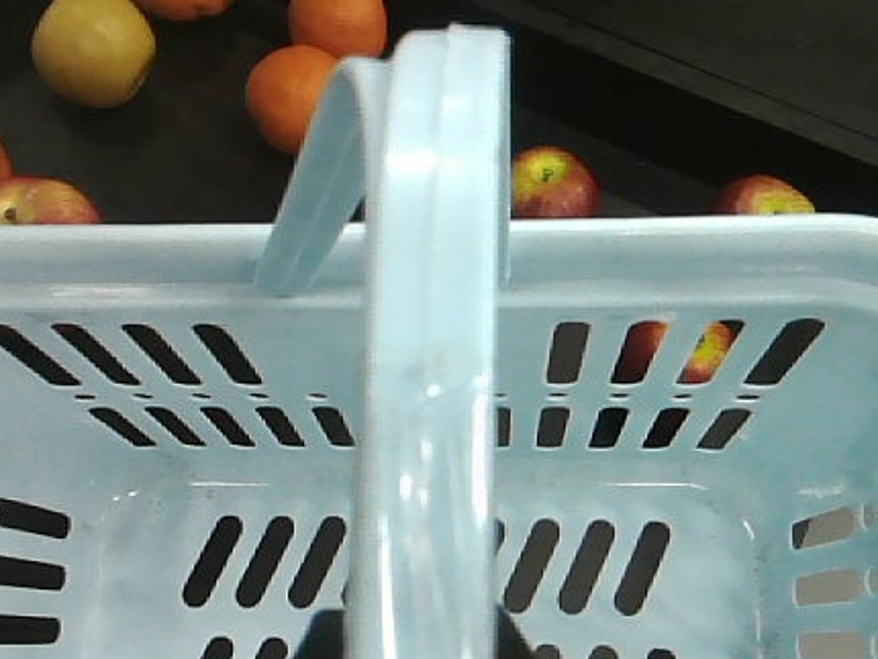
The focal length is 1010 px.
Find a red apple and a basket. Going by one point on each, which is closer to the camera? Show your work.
Red apple: pixel (752, 194), depth ≈ 63.6 cm
Basket: pixel (793, 568), depth ≈ 29.7 cm
Comparison: 29.7 < 63.6
Answer: basket
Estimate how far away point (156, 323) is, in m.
0.234
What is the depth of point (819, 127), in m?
0.690
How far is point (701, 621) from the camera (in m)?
0.315
